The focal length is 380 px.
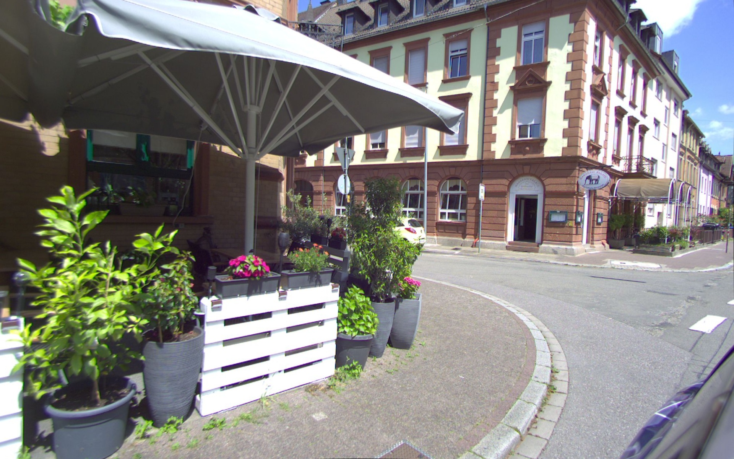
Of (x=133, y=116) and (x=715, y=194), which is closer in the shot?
(x=133, y=116)

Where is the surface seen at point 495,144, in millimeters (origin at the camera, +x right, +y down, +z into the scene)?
(6440, -3729, 18300)

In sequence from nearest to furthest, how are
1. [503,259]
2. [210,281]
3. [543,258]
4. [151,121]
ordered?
[151,121]
[210,281]
[503,259]
[543,258]

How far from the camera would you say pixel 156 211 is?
5543 mm

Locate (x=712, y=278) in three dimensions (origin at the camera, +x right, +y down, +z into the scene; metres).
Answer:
(9.89, 1.44, 10.71)

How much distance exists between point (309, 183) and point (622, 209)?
1863cm

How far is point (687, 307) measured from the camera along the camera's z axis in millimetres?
6915

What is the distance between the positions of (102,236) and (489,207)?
16523 mm

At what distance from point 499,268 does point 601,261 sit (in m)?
5.92

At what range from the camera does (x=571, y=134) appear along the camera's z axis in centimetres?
1656

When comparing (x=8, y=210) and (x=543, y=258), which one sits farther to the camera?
(x=543, y=258)

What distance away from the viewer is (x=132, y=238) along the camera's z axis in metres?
5.40

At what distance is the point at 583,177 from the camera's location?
16455 mm

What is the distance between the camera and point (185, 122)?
5.58m

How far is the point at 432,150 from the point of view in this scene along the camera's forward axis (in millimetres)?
20169

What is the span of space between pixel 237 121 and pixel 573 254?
1591cm

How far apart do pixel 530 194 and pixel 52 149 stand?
65.0ft

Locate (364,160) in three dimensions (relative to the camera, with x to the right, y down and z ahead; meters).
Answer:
(0.15, -3.69, 22.44)

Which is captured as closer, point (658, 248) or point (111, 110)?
point (111, 110)

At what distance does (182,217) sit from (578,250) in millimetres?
16317

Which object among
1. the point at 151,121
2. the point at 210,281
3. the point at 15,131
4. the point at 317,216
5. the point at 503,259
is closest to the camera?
the point at 15,131

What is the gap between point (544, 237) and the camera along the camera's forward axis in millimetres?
17333

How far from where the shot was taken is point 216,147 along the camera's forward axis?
6.09m
